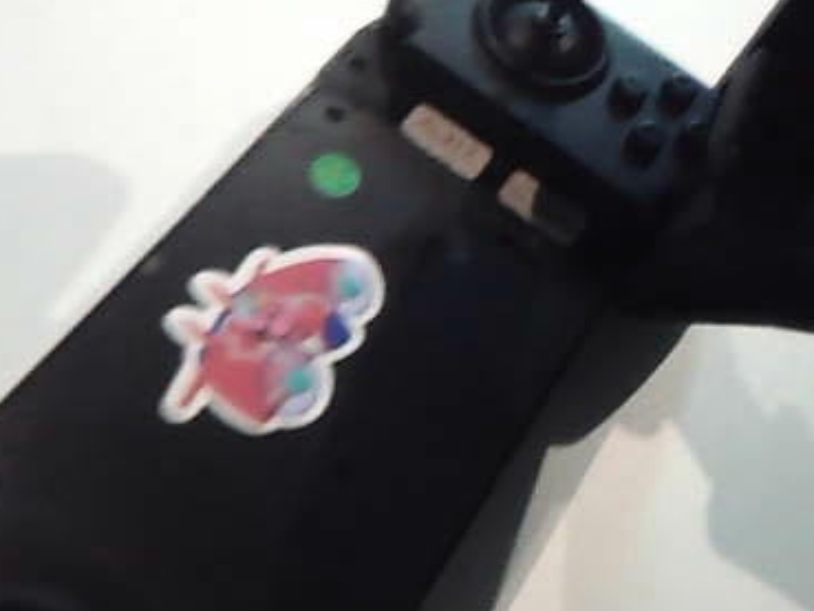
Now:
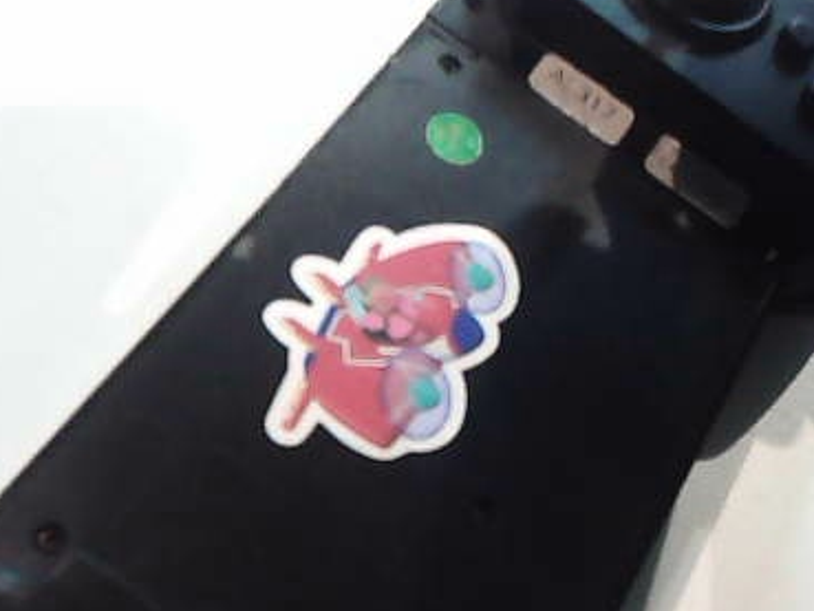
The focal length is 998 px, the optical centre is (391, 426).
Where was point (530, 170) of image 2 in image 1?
[398, 200]
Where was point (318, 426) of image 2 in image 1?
[204, 407]
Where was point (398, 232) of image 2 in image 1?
[282, 251]
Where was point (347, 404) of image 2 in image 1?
[230, 389]
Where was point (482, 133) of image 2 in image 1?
[359, 170]
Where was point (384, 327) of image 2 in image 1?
[266, 327]
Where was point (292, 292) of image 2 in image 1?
[191, 299]
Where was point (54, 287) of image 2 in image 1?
[4, 299]
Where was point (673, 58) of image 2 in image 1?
[518, 108]
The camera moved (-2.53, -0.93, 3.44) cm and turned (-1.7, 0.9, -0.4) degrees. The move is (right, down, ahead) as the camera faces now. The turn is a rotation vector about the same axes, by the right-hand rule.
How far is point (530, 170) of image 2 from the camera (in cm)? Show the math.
In image 1: (398, 200)
Lens distortion: small
Corrected for the turn = (398, 200) rotated by (1.7, -0.9, 0.4) degrees = (384, 169)
Shift in x = 384 - 530 = -146 px
Pixels from centre = 384 - 391 = -7 px
Depth = (focal length * move right - pixels from centre * move ahead) / shift = (998 * (-2.53) - (-7) * 3.44) / (-146) = (-2524.94 - (-24.08)) / (-146) = -2500.86 / (-146) = 17.1 cm
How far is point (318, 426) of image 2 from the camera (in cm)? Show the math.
In image 1: (204, 407)
Lens distortion: small
Corrected for the turn = (204, 407) rotated by (1.7, -0.9, 0.4) degrees = (188, 376)
Shift in x = 188 - 318 = -130 px
Pixels from centre = 188 - 391 = -203 px
Depth = (focal length * move right - pixels from centre * move ahead) / shift = (998 * (-2.53) - (-203) * 3.44) / (-130) = (-2524.94 - (-698.32)) / (-130) = -1826.62 / (-130) = 14.1 cm
